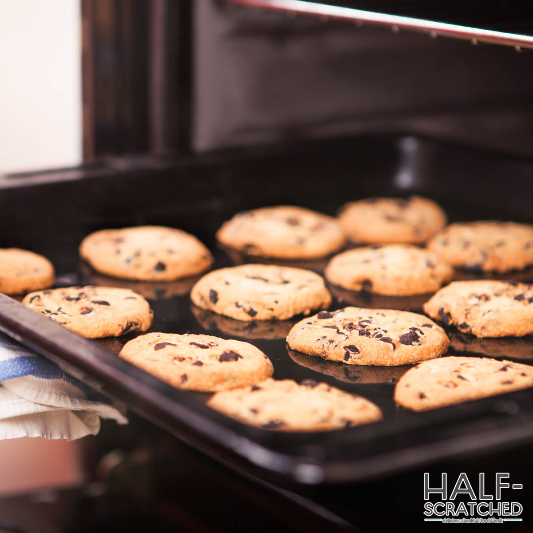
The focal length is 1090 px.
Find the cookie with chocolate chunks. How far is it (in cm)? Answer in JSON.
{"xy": [295, 406], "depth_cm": 45.9}
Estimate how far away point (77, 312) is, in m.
0.580
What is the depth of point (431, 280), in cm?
66.4
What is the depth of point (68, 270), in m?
0.684
